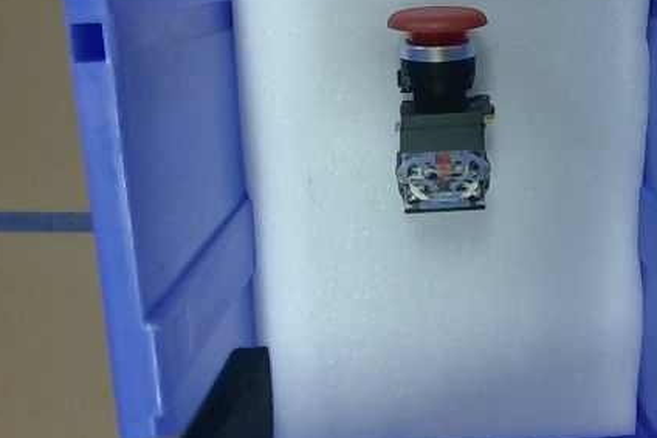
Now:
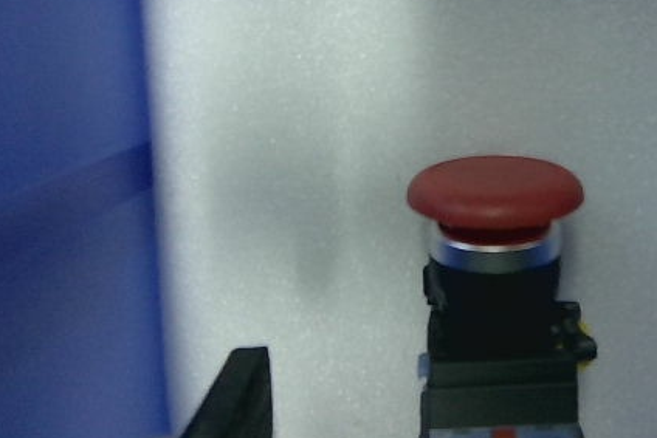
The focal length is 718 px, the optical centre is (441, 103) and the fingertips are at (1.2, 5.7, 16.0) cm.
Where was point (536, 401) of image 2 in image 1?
[461, 137]
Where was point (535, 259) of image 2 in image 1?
[459, 55]
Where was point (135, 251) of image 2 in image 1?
[223, 67]
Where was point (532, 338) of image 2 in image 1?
[458, 102]
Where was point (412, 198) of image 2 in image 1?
[390, 23]
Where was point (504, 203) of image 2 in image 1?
[441, 21]
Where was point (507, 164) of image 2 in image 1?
[445, 7]
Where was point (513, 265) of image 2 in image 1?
[447, 58]
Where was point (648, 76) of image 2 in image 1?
out of view
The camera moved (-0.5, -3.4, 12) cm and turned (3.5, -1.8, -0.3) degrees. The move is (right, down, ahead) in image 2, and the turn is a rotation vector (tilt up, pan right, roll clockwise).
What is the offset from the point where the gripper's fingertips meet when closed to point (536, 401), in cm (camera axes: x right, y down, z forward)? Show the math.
Match in image 1: (461, 137)
Lens distortion: small
Without the rotation = (461, 137) rotated by (-3.5, 1.8, 0.3) degrees = (483, 181)
Parallax in y = 181 - 401 = -220 px
Pixels from centre = 181 - 103 = 78 px
Depth = (focal length * move down - pixels from centre * move ahead) / parallax = (718 * (-3.4) - 78 * 12) / (-220) = (-2441.2 - 936) / (-220) = -3377.2 / (-220) = 15.4 cm
Right of the camera = (x - centre x) * depth / focal length = (536 - 441) * 15.4 / 718 = 2.0 cm
Down from the camera = (y - centre y) * depth / focal length = (401 - 103) * 15.4 / 718 = 6.4 cm
From the fingertips = (right, down, depth) - fingertips = (2.0, 6.4, 15.4) - (1.2, 5.7, 16.0) = (0.8, 0.7, -0.6) cm
Between the fingers? yes
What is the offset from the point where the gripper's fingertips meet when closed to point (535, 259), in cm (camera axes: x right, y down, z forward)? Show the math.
Match in image 1: (459, 55)
Lens distortion: small
Without the rotation = (459, 55) rotated by (-3.5, 1.8, 0.3) degrees = (482, 99)
Parallax in y = 99 - 259 = -160 px
Pixels from centre = 99 - 103 = -4 px
Depth = (focal length * move down - pixels from centre * move ahead) / parallax = (718 * (-3.4) - (-4) * 12) / (-160) = (-2441.2 - (-48)) / (-160) = -2393.2 / (-160) = 15.0 cm
Right of the camera = (x - centre x) * depth / focal length = (535 - 441) * 15.0 / 718 = 2.0 cm
Down from the camera = (y - centre y) * depth / focal length = (259 - 103) * 15.0 / 718 = 3.3 cm
From the fingertips = (right, down, depth) - fingertips = (2.0, 3.3, 15.0) - (1.2, 5.7, 16.0) = (0.8, -2.4, -1.0) cm
Between the fingers? no
